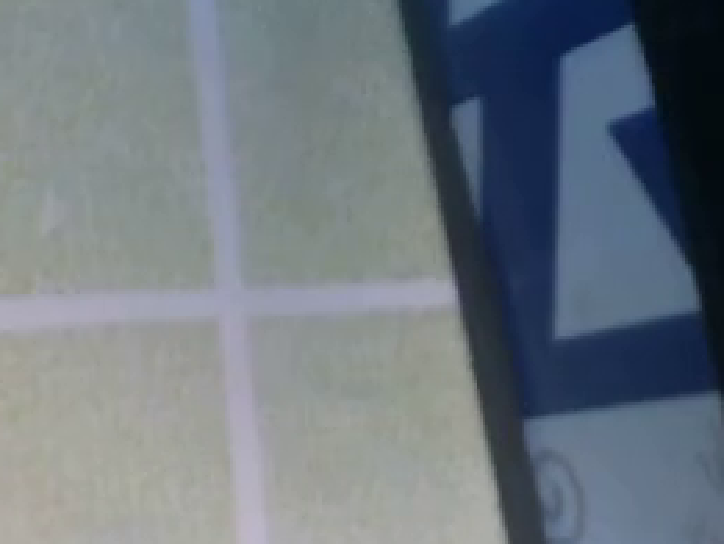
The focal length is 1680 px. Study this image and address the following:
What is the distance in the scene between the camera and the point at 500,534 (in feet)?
0.550

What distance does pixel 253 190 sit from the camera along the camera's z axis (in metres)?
0.162

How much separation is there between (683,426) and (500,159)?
34 mm

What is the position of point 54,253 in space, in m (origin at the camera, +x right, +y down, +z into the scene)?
(-0.027, -0.002, 0.153)

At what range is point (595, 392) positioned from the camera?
153 millimetres

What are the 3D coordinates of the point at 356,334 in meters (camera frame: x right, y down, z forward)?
(-0.001, 0.006, 0.165)

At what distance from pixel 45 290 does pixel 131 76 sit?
2.2 cm

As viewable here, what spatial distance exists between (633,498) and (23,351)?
2.17 inches

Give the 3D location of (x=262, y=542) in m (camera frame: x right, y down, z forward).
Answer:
(-0.009, 0.025, 0.157)

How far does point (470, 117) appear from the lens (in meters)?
0.167

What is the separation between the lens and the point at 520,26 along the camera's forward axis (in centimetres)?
15.9

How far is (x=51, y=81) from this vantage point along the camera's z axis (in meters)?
0.156

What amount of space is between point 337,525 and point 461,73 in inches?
1.81

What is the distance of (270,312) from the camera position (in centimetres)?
16.1

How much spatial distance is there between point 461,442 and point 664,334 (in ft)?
0.100

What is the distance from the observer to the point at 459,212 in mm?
169

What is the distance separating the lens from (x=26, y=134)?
6.05 inches
